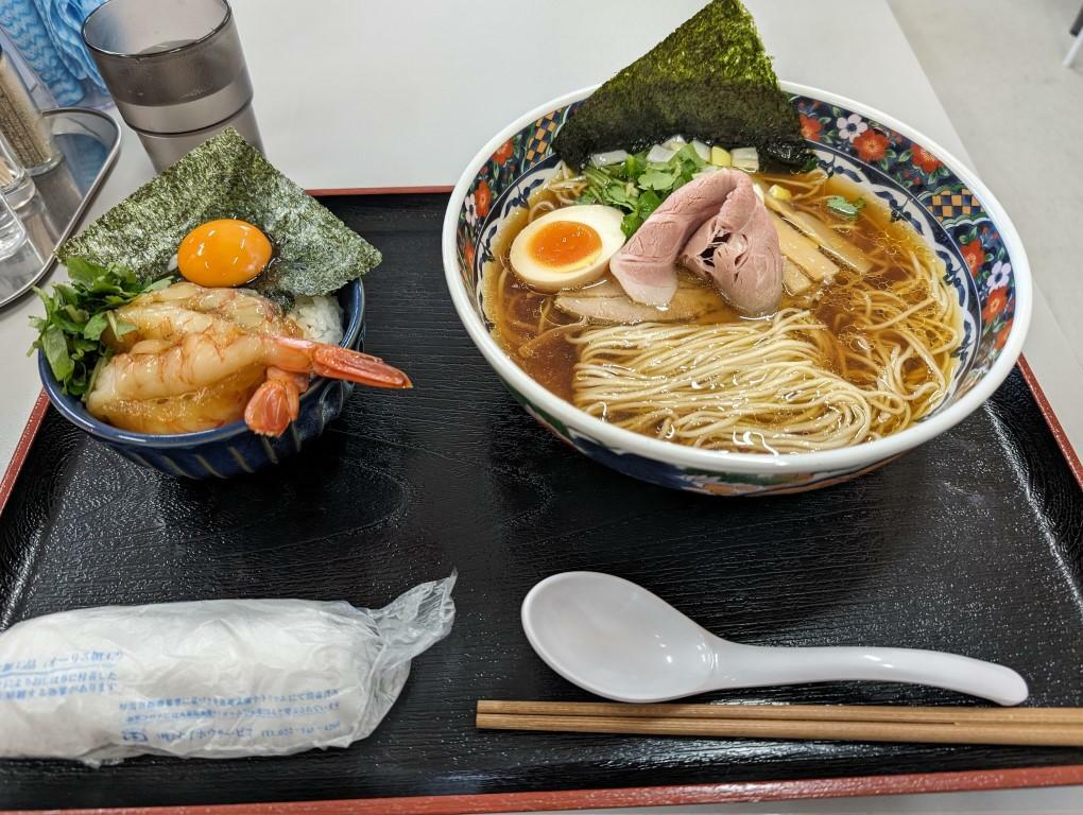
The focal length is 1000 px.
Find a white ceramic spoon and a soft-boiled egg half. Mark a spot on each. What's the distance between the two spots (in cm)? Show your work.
White ceramic spoon: at (700, 662), depth ≈ 31.8 cm
Soft-boiled egg half: at (567, 247), depth ≈ 41.8 cm
Gap across the image ≈ 15.4 cm
Depth gap = 41.8 − 31.8 = 10.0 cm
Total distance = √(gap across the image² + depth gap²) = √(15.4² + 10.0²) = 18.4 cm
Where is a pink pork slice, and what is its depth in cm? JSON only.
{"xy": [705, 246], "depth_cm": 39.6}
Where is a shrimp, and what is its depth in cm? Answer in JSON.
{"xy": [217, 365], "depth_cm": 34.2}
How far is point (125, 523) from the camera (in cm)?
36.4
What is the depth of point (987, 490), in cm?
36.6
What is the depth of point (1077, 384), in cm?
46.5
